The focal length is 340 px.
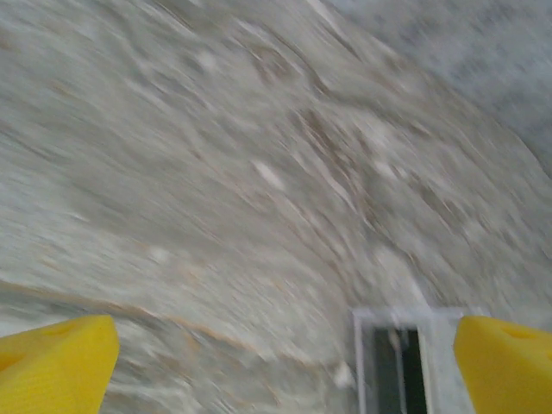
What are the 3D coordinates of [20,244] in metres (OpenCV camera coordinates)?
(-0.146, 0.021, 0.188)

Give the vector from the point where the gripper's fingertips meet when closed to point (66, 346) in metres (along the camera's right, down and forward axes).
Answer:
(-0.048, -0.004, -0.019)

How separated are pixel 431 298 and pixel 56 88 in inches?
15.30

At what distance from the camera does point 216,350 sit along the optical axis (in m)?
0.230

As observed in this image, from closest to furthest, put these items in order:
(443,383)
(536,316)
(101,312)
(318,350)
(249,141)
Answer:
(101,312) → (318,350) → (249,141) → (443,383) → (536,316)

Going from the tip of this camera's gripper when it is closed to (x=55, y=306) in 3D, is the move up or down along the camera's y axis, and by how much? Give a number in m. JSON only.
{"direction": "down", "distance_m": 0.021}

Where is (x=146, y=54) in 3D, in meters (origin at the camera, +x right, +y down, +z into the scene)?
(-0.105, -0.120, 0.264)

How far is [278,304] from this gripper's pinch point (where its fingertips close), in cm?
17.7

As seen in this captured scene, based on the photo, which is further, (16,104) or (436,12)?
(436,12)

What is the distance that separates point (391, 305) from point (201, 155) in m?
0.229

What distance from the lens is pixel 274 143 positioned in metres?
0.308

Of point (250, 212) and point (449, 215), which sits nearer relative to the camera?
point (250, 212)

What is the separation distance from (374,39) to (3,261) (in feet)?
1.522

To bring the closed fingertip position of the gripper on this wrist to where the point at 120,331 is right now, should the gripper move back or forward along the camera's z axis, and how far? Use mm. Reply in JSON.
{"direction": "forward", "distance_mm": 109}

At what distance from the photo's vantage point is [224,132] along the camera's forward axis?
0.928ft

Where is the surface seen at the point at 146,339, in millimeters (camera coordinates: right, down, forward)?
(-83, 82, 209)

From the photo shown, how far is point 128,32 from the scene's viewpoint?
0.260m

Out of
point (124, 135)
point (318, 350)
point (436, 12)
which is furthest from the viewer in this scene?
point (436, 12)

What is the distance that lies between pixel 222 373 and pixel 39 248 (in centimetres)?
13.7

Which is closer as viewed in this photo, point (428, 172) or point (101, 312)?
point (101, 312)

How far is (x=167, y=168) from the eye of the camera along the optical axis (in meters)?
0.247

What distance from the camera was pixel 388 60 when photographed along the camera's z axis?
1.492 feet

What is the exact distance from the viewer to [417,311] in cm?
34.9

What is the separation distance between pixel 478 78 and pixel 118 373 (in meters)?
0.599

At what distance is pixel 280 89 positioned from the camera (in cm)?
33.2

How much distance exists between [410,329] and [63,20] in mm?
393

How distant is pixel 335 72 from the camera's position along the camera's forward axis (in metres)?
0.385
